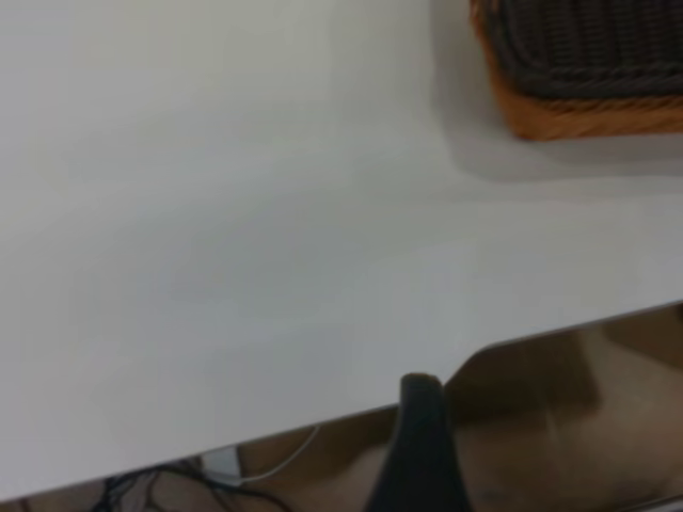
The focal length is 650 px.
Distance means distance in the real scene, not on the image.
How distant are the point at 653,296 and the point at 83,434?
0.417 metres

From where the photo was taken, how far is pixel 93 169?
1.675 ft

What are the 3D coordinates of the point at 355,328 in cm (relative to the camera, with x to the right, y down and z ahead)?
(0.5, 4.7, 47.5)

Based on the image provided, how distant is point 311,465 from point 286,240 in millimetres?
790

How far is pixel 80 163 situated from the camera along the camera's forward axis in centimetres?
51.2

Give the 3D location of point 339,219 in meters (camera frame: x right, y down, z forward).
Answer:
(-0.007, -0.034, 0.501)

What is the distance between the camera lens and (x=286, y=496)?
1172mm

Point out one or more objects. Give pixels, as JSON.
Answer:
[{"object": "baskets", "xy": [583, 65]}]

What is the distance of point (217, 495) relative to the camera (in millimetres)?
1171

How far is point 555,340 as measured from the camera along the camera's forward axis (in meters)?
1.290

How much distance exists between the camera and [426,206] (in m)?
0.506

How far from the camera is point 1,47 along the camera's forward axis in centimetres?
54.3

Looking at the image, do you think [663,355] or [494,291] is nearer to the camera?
[494,291]

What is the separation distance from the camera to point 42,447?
44.6cm

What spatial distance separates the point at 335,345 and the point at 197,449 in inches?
4.63

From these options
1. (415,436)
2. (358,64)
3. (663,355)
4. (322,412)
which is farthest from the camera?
(663,355)

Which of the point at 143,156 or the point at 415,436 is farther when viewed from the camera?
the point at 143,156

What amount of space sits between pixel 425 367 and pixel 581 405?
901 millimetres
